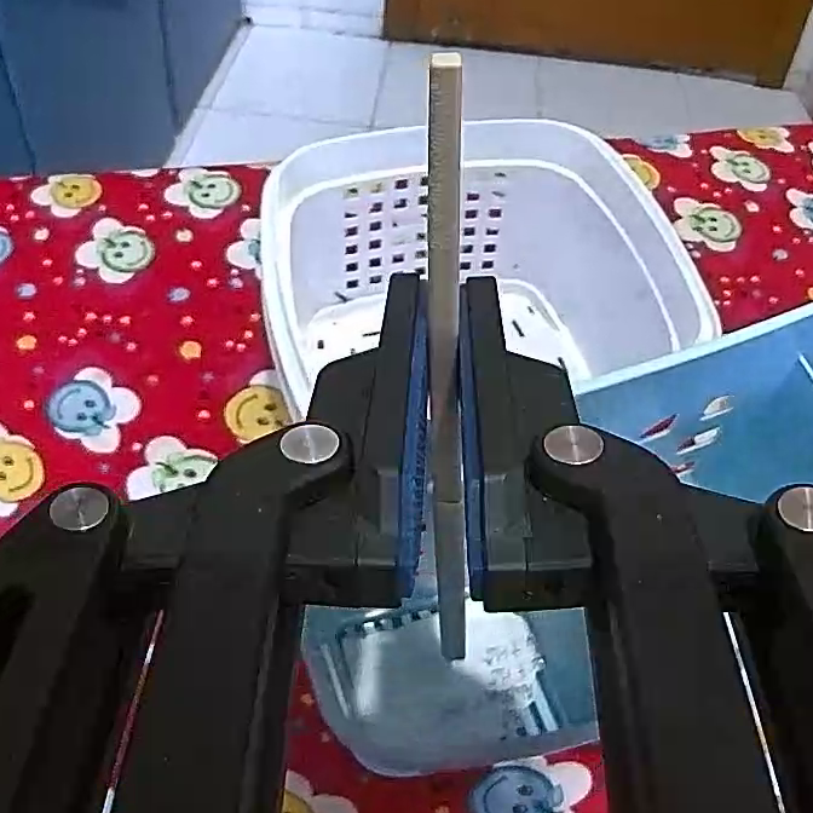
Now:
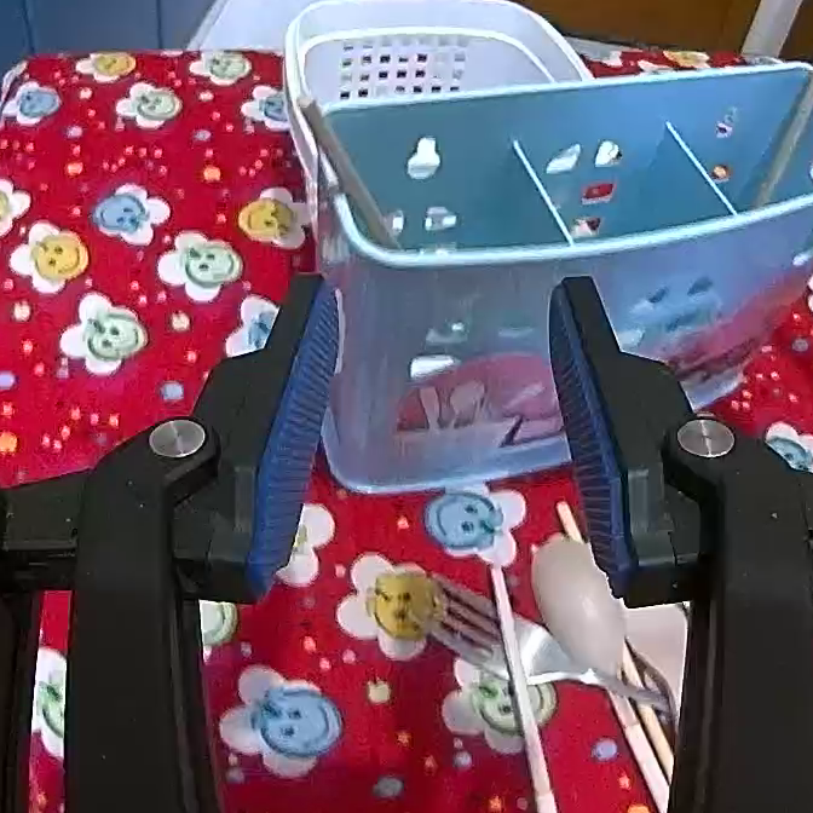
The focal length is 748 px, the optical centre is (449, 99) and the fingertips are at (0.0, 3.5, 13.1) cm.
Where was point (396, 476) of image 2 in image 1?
[429, 750]
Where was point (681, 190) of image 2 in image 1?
[810, 433]
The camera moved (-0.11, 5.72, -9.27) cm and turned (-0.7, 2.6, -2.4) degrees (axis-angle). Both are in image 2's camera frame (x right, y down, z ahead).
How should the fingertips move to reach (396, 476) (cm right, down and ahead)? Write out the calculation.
Same point in image 1: (429, 750)
Lens distortion: too large to triangulate
Depth by eye ≈ 25.1 cm
Right of the camera ≈ -2.0 cm
Down from the camera ≈ 13.9 cm
From the fingertips = (right, down, depth) − fingertips = (-2.0, 13.9, 25.1) − (0.0, 3.5, 13.1) = (-2.0, 10.4, 12.0) cm
Between the fingers? no
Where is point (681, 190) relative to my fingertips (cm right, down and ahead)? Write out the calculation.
Same point in image 1: (810, 433)
Lens distortion: too large to triangulate
Depth by eye ≈ 25.8 cm
Right of the camera ≈ 8.3 cm
Down from the camera ≈ 3.3 cm
From the fingertips = (right, down, depth) − fingertips = (8.3, 3.3, 25.8) − (0.0, 3.5, 13.1) = (8.3, -0.2, 12.7) cm
Between the fingers? no
